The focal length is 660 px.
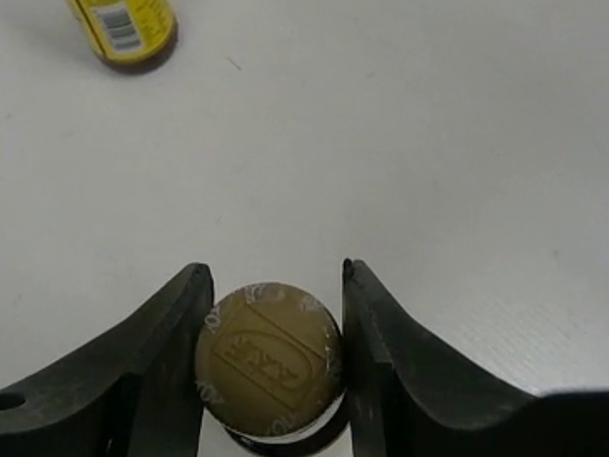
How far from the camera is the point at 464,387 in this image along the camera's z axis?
8.0 cm

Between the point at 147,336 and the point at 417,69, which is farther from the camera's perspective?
the point at 417,69

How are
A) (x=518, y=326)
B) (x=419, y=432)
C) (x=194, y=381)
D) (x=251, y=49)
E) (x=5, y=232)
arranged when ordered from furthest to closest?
(x=251, y=49)
(x=5, y=232)
(x=518, y=326)
(x=194, y=381)
(x=419, y=432)

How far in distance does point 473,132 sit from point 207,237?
0.426ft

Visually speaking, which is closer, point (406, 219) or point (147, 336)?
point (147, 336)

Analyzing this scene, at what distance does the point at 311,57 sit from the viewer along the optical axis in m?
0.319

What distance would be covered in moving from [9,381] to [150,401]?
0.708ft

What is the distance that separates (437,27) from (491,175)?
8.2 centimetres

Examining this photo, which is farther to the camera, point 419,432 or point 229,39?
point 229,39

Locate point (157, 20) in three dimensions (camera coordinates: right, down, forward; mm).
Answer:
(-67, -95, 296)

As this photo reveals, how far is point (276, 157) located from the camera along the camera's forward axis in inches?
11.93

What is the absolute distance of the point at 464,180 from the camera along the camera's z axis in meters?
0.294

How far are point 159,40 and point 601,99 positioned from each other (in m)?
0.209

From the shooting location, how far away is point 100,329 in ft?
0.922

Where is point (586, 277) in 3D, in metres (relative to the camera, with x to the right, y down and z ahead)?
(0.118, 0.020, 0.277)

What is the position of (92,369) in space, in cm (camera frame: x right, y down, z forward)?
(-2.8, 1.9, 8.8)

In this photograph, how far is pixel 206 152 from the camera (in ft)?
1.004

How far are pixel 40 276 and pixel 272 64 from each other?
0.146m

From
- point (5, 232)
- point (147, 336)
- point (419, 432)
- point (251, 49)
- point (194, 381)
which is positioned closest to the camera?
point (419, 432)

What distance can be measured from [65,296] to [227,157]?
0.094m

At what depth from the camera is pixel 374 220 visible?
29.0 centimetres

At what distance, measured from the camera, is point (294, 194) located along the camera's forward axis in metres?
0.297

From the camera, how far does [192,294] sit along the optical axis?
0.409ft
